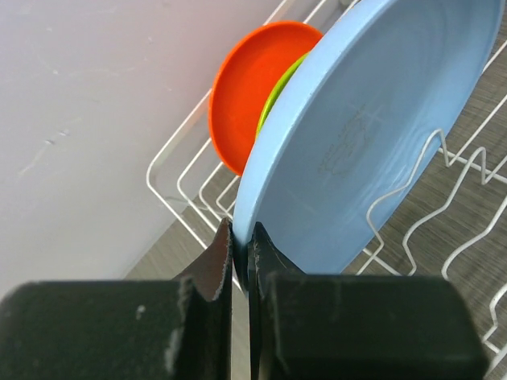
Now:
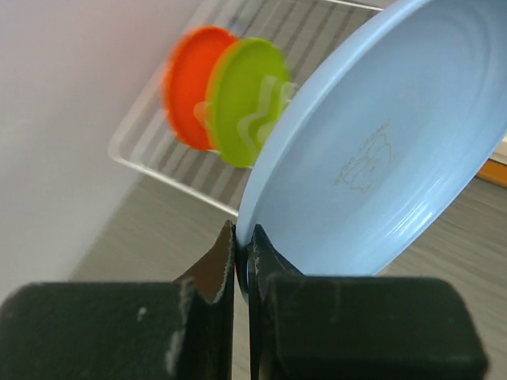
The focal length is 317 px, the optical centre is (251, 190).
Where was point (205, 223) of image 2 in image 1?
hidden
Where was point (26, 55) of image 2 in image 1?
[67, 62]
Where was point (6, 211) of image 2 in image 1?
[52, 220]
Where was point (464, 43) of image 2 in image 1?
out of view
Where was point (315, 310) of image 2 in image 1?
on the gripper
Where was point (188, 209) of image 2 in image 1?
hidden
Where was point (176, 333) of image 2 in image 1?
on the gripper
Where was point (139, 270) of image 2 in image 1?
hidden
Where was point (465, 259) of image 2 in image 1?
out of view
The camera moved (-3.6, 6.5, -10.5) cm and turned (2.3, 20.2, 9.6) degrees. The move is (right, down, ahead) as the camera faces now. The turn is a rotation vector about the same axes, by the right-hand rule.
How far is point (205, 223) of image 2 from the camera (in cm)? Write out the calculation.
In image 1: hidden, so can't triangulate
Depth: about 42.1 cm
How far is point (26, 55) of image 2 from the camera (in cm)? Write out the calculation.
In image 1: (67, 62)
Lens distortion: small
With the camera's turn undone = (67, 62) rotated by (-2.3, -20.2, -9.6) degrees = (-154, 88)
Shift in x = -154 - 26 = -180 px
Pixels from centre = -154 - 251 = -405 px
Depth = (focal length * move right - pixels from centre * move ahead) / shift = (317 * (-3.6) - (-405) * (-10.5)) / (-180) = (-1141.2 - 4252.5) / (-180) = -5393.7 / (-180) = 30.0 cm
